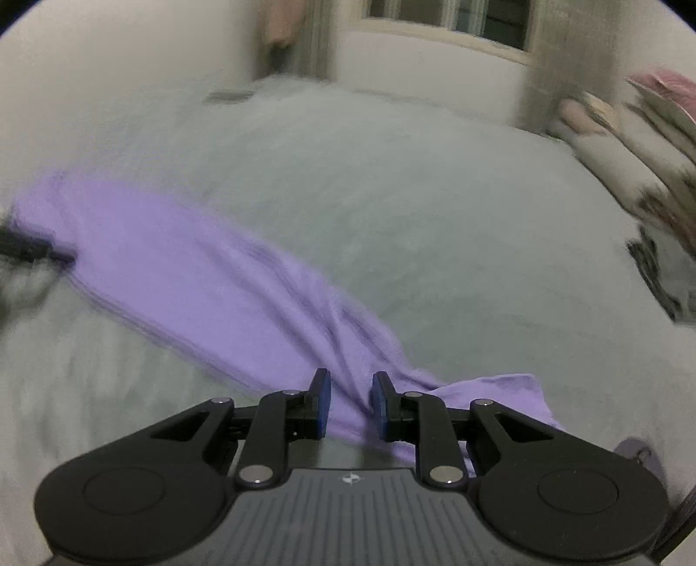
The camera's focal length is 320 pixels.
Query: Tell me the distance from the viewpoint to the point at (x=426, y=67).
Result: 1873mm
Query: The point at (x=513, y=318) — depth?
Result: 231mm
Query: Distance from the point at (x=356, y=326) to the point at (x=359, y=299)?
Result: 29mm
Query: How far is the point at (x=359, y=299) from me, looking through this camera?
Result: 227mm
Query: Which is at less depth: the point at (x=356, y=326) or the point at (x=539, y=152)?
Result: the point at (x=356, y=326)
